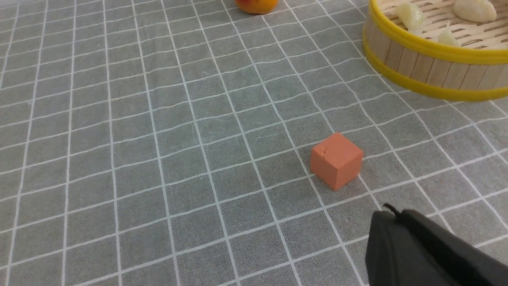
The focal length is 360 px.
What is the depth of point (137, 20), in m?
0.595
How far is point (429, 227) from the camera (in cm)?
10.2
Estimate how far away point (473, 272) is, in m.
0.083
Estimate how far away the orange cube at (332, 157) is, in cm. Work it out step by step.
True span ~ 5.1 cm
Edge pixels: (317, 144), (355, 177)
Apparent span = sqrt((355 - 317)**2 + (177 - 144)**2) = 50 px
Distance from the camera = focal length * true span / apparent span = 360 * 5.1 / 50 = 36.7 cm
